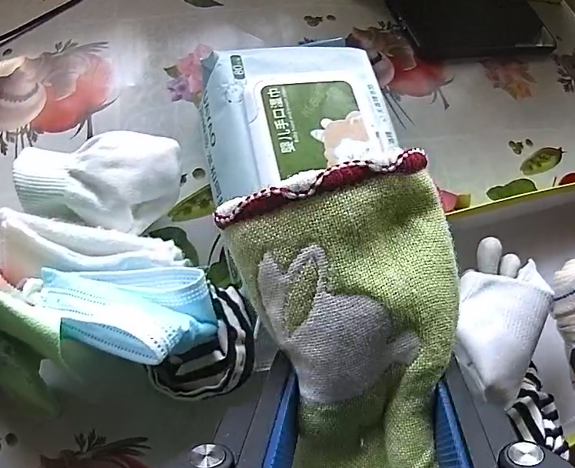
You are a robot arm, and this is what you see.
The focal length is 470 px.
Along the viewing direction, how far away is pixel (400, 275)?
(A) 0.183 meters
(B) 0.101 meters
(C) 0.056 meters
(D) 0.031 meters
(B)
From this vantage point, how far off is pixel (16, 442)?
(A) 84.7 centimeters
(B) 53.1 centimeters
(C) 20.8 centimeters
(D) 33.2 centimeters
(C)
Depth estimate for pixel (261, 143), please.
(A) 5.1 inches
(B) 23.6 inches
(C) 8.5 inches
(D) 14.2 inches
(C)
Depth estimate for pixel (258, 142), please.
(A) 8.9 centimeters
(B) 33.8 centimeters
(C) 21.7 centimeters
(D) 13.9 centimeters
(C)
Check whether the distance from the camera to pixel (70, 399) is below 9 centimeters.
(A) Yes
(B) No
(B)
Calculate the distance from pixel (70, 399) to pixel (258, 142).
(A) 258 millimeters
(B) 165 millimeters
(B)
